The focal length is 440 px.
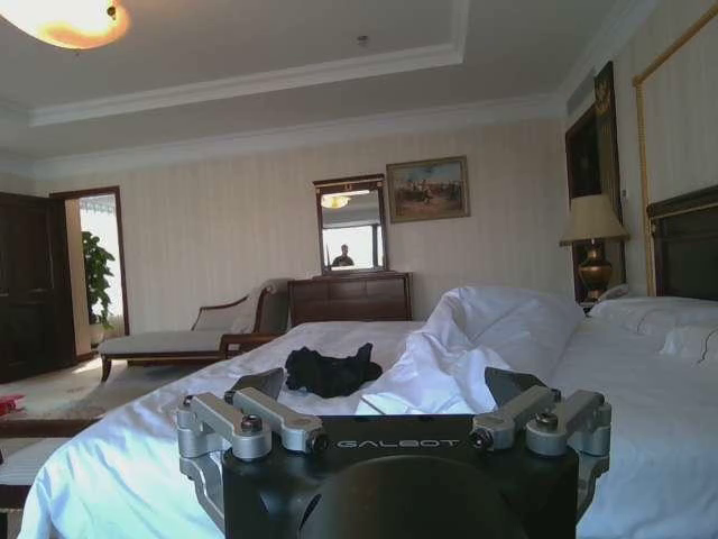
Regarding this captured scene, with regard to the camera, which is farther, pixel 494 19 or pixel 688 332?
pixel 494 19

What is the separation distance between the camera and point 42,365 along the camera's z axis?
4.814 m

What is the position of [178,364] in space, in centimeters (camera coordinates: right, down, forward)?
(-189.2, 92.6, 459.9)

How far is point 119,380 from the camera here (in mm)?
4266

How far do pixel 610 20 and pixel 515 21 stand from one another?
629 mm

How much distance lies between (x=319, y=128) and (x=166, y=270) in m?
2.262

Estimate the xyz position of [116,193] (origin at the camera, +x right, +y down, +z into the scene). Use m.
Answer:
(-2.738, -0.919, 4.930)

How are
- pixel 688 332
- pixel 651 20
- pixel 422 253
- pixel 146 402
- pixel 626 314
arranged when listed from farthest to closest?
1. pixel 422 253
2. pixel 651 20
3. pixel 626 314
4. pixel 688 332
5. pixel 146 402

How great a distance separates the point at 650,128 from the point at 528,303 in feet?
6.284

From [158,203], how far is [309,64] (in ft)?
8.013

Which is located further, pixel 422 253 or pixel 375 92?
pixel 422 253

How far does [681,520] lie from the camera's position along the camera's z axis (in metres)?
0.822

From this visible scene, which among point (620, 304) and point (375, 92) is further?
point (375, 92)

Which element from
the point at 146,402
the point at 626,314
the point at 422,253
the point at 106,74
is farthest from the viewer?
the point at 422,253

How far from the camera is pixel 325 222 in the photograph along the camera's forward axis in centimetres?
451.1

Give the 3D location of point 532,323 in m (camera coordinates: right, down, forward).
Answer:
(0.506, 0.142, 1.298)

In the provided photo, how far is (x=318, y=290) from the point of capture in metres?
4.102

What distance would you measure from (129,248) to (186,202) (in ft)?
2.816

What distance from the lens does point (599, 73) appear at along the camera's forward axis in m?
3.116

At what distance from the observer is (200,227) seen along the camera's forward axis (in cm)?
477.7

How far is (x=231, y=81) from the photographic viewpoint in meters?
3.630

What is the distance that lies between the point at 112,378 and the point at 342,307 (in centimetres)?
237.4

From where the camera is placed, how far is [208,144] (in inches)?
186.55
